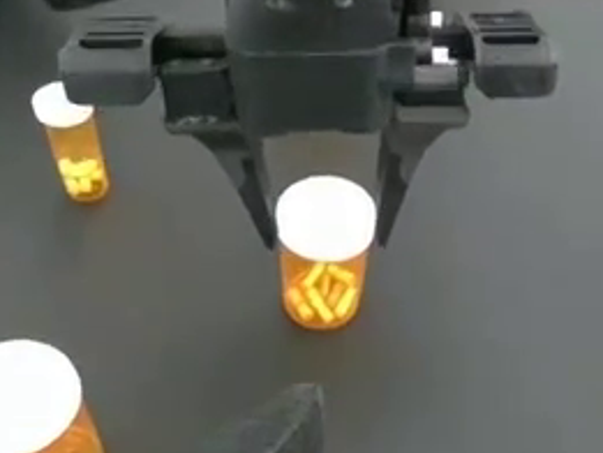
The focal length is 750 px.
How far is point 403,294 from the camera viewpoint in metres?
0.393

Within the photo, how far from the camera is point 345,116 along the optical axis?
0.243 m

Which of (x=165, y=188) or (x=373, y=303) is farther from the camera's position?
(x=165, y=188)

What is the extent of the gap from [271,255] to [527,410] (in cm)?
15.7

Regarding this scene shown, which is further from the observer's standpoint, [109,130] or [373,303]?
[109,130]

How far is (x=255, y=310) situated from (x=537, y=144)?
21.8 cm

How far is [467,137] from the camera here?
47.5 centimetres

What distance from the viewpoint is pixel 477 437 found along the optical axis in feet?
1.110

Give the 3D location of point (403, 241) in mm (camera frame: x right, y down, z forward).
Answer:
(58, 9, 417)

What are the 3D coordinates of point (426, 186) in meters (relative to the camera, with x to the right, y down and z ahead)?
(0.076, -0.024, 0.446)

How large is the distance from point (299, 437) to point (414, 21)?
213mm

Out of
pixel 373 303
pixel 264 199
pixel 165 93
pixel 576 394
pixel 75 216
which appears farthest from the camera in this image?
pixel 75 216

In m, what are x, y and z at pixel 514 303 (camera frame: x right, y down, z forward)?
(0.114, 0.041, 0.389)

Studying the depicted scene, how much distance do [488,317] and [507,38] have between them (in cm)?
16.1

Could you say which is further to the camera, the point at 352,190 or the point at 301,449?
the point at 352,190

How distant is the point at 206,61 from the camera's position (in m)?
0.289

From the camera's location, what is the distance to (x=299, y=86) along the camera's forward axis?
0.240m

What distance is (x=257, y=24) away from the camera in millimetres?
238

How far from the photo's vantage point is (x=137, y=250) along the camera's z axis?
412mm

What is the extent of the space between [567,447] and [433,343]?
0.274ft

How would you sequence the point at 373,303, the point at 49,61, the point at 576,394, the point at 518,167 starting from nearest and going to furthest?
the point at 576,394
the point at 373,303
the point at 518,167
the point at 49,61

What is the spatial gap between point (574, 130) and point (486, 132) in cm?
6.1

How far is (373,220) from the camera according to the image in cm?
34.0
